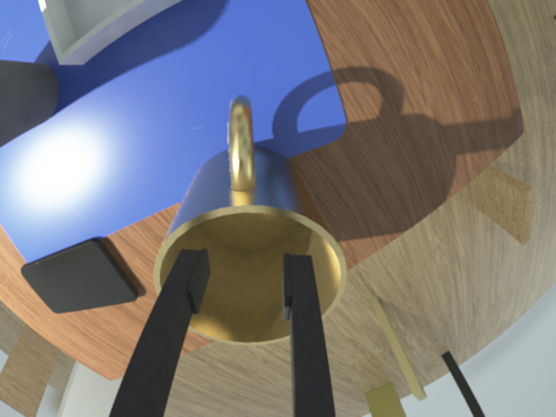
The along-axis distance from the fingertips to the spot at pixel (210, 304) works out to 1.0 inches.
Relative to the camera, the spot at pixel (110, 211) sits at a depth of 7.0 inches.
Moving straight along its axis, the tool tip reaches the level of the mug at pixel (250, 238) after 3.6 inches.
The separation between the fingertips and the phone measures 8.5 inches.
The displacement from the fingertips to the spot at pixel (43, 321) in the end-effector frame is 13.2 inches to the left, 7.7 inches down and 2.4 inches forward.
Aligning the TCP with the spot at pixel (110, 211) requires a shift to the left.
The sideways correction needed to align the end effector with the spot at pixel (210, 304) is 1.1 inches to the left.
